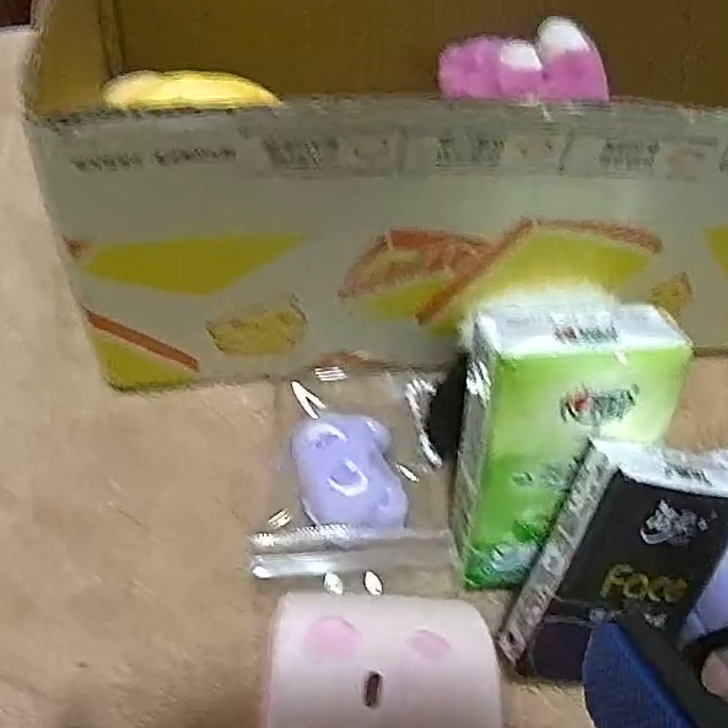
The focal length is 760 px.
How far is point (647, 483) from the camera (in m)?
0.15
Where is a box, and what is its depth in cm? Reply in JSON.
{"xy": [237, 243], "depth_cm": 18.4}
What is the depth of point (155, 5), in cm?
25.9
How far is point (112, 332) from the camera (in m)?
0.21
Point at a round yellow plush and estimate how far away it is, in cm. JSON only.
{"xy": [183, 82], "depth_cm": 23.5}
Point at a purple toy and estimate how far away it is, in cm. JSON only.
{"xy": [346, 481], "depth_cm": 21.0}
